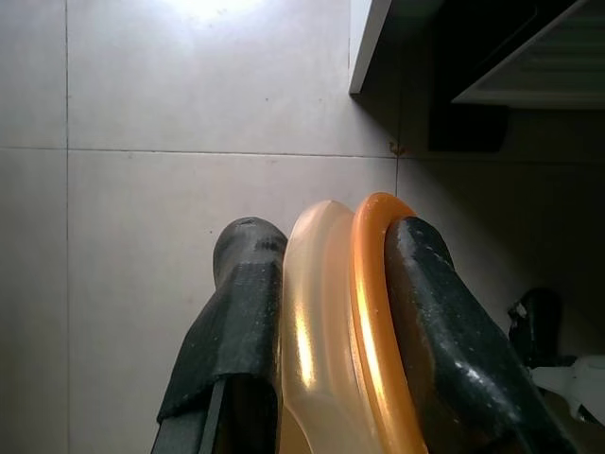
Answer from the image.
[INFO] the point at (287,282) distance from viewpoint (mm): 82
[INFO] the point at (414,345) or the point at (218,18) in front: point at (414,345)
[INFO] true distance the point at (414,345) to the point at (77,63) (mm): 787
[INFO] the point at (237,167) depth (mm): 660
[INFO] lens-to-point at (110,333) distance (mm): 689
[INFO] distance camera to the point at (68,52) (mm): 662
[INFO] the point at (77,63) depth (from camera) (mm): 662
